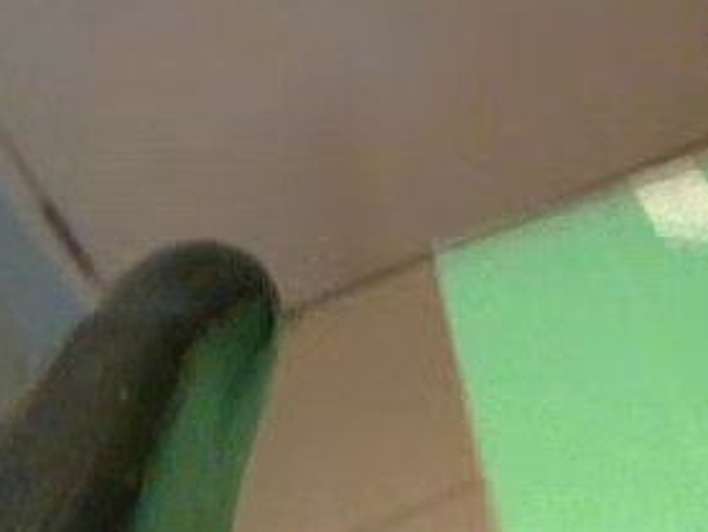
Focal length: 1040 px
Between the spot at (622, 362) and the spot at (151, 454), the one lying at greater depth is the spot at (622, 362).
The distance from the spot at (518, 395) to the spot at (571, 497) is 6.1 cm.
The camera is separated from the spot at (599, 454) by 39.5 cm.
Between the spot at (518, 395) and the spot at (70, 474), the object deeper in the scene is the spot at (518, 395).
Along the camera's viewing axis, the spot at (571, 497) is 38.5 cm out.
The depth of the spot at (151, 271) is 9.4 cm.
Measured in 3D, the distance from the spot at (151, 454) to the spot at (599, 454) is 34.8 cm.
